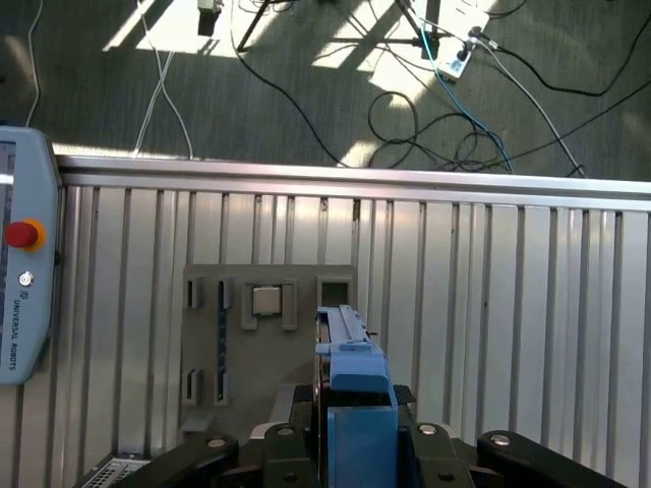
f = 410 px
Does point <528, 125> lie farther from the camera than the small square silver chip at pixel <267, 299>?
Yes.
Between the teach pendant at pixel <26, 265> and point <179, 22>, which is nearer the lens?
The teach pendant at pixel <26, 265>.
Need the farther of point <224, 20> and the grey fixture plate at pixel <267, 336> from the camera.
Point <224, 20>.
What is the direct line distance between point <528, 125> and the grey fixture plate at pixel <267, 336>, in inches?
Approximately 49.6 inches.
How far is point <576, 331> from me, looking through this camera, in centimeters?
Approximately 48.6 centimeters.
